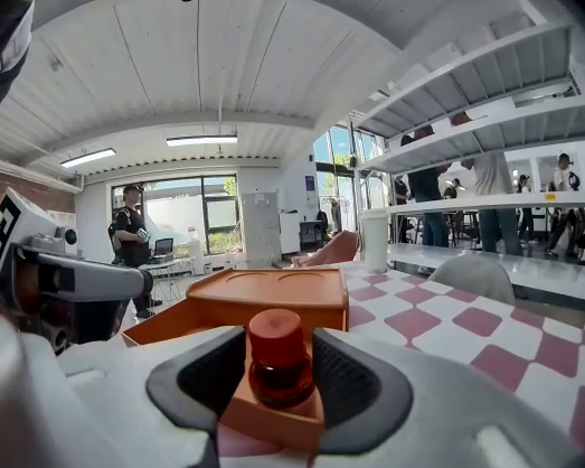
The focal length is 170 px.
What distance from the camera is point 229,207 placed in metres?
4.393

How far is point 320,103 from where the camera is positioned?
7.958ft

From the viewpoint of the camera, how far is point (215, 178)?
4233 mm

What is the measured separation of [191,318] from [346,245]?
1507 mm

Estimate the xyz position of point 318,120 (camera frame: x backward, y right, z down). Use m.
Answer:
(-2.764, 0.481, -2.042)

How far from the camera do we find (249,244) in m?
3.903

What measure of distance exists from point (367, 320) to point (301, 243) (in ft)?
14.600

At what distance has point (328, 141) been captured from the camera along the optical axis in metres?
5.660

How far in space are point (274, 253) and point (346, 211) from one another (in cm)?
313.7

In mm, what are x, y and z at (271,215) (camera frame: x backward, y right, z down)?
(-4119, -519, -456)

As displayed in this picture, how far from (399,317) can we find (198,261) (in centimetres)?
417.7

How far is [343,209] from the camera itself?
5.765m

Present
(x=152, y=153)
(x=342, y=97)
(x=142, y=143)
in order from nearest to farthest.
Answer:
(x=342, y=97), (x=142, y=143), (x=152, y=153)

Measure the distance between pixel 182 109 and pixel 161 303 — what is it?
294.8cm

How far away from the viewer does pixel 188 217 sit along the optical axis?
13.012ft

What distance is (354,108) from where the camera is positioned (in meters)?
2.124

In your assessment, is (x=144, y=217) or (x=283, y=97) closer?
(x=283, y=97)

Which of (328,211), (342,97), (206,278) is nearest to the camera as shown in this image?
(206,278)

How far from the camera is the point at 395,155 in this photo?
1158 mm

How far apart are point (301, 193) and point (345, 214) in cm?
187.4

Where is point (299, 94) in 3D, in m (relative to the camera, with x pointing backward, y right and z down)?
(-2.175, 0.129, -2.090)

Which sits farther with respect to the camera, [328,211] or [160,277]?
[328,211]

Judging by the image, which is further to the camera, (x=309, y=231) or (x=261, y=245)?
(x=309, y=231)
